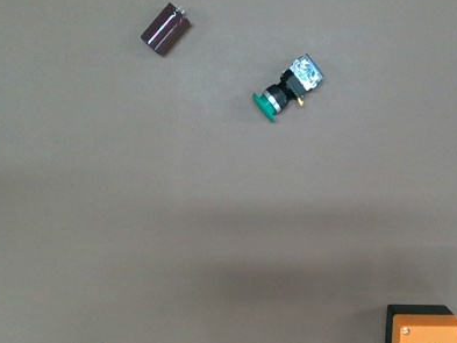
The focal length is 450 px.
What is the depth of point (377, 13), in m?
0.512
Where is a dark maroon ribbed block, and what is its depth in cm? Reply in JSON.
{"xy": [171, 23], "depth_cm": 49.6}
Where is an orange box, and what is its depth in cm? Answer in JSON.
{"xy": [425, 335], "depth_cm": 51.1}
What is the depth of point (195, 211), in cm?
55.2
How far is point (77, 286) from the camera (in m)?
0.569
